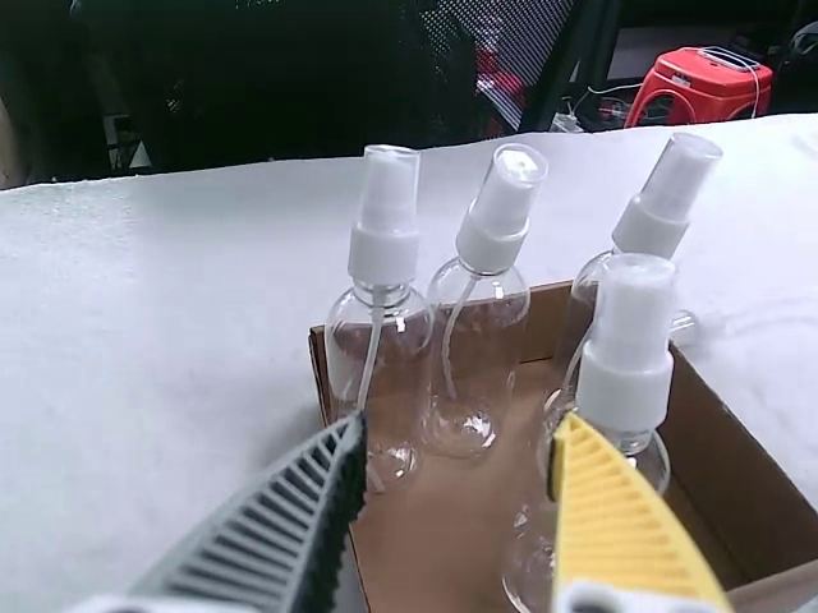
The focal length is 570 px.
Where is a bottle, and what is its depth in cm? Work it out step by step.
Pixel: (478, 294)
Opposite edges: (429, 289), (528, 308)
Size in the image = sqrt((528 - 429)^2 + (308 - 289)^2) = 101 px
Actual size: about 4.1 cm
Depth = focal length * actual size / size in the image = 570 * 4.1 / 101 = 23.1 cm
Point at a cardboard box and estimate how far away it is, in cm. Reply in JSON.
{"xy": [430, 539], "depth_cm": 25.2}
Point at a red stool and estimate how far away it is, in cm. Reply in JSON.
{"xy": [711, 83], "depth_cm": 149.7}
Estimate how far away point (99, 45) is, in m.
0.514
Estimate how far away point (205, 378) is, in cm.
31.8
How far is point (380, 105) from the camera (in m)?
0.586
